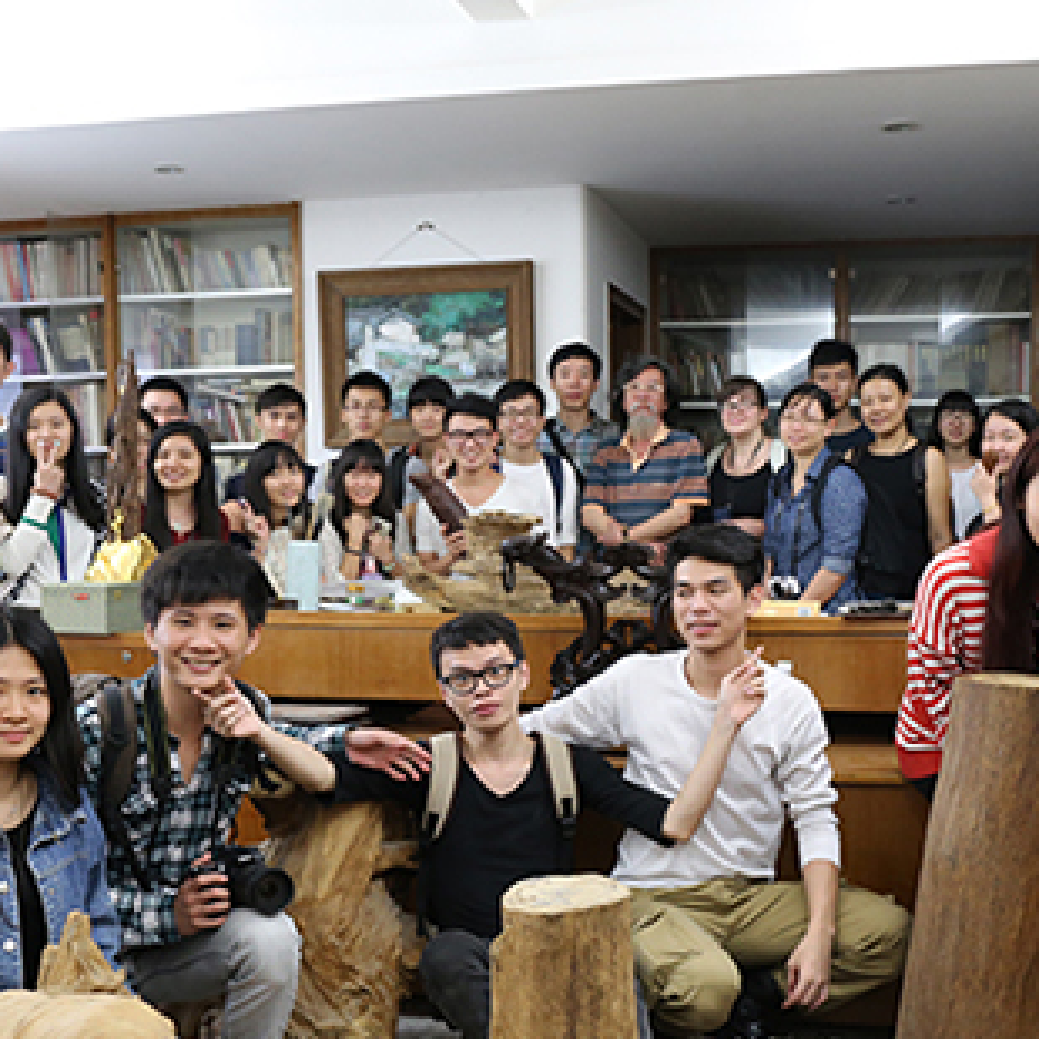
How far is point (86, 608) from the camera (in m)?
3.393
